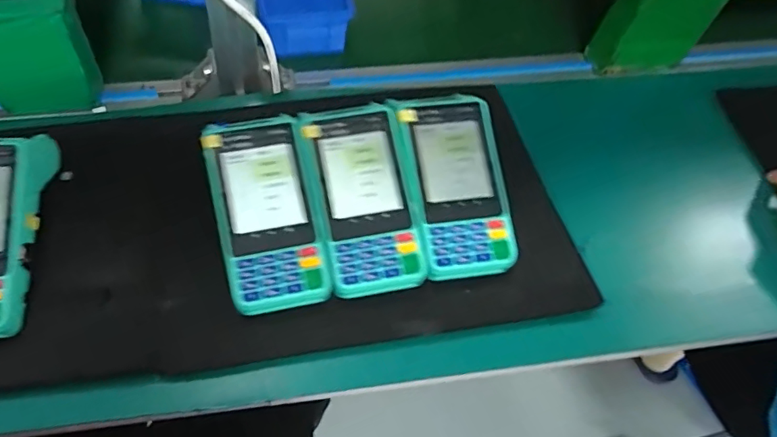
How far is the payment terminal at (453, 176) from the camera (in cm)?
43.3
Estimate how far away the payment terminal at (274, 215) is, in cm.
40.2
